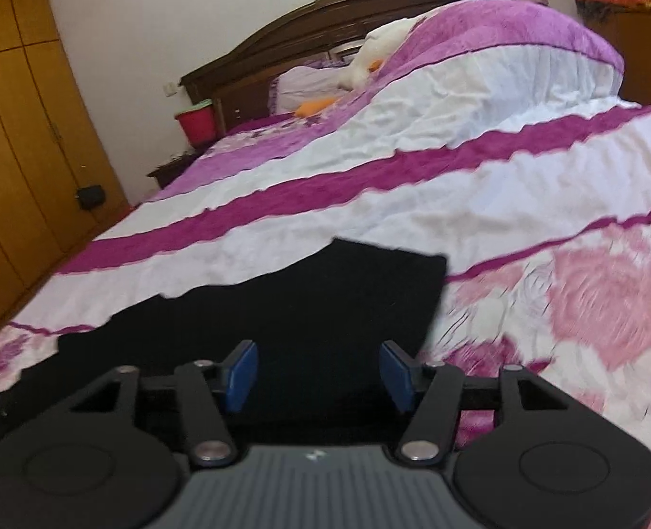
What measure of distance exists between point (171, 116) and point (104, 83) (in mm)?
685

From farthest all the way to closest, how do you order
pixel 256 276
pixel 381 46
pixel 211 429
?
pixel 381 46, pixel 256 276, pixel 211 429

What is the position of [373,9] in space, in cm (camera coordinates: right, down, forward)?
(28.1, -143.8, 161.8)

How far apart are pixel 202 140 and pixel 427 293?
2067mm

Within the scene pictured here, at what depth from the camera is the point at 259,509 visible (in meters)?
0.042

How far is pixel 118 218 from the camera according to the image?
94.72 inches

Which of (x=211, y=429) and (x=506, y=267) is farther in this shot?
(x=506, y=267)

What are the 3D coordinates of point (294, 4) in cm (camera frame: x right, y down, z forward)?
(-17.0, -153.3, 167.9)

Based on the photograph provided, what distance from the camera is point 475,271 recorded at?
29.4 centimetres

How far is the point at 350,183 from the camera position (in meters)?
0.564

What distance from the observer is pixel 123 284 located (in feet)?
1.789

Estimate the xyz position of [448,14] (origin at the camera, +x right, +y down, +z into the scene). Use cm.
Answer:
(38.8, -77.5, 85.4)

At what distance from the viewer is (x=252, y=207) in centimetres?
63.4

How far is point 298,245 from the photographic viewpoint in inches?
17.36

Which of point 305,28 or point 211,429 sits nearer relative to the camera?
point 211,429

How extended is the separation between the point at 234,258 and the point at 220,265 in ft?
0.074

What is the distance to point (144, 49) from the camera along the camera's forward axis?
74.33 inches

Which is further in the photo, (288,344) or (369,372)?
(288,344)

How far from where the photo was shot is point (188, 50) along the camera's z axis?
74.29 inches

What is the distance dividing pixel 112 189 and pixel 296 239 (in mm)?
2562

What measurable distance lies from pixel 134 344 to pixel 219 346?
132 mm

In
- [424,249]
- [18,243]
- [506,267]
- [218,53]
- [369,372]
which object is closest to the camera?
[369,372]

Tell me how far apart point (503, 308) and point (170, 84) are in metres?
2.475
